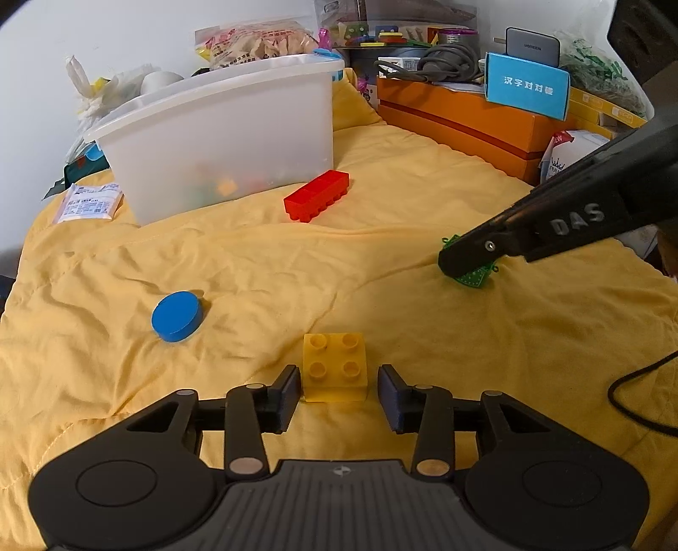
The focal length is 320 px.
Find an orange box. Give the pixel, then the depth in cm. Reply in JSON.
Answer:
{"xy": [458, 123], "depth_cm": 34.7}

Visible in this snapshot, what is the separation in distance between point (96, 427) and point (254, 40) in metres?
0.639

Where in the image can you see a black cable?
(612, 393)

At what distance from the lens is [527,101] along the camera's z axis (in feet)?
0.816

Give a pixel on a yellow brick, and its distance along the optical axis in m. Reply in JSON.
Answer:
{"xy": [334, 372], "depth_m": 0.145}

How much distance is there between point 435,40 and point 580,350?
2.006 feet

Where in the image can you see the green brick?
(473,277)

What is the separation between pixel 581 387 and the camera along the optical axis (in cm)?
13.8

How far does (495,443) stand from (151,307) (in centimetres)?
23.4

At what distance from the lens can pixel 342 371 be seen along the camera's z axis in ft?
0.466

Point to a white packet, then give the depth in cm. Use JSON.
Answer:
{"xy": [88, 207], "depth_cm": 32.9}

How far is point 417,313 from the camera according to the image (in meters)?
0.191

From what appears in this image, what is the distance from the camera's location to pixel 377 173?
0.330 m

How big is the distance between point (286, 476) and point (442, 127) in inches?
17.71

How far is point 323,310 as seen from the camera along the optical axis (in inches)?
7.86

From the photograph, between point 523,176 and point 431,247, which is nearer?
point 431,247

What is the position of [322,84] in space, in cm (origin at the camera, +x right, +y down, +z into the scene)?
(-1.5, -21.1, 25.4)

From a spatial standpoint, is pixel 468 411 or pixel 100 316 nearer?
pixel 468 411

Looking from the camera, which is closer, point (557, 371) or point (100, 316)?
point (557, 371)

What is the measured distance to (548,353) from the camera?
159mm

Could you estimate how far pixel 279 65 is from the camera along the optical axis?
1.129 ft

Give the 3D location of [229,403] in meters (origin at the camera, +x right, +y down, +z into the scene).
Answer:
(-0.033, 0.030, 0.087)

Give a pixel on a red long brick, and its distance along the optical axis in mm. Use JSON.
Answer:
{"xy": [317, 196], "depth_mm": 273}
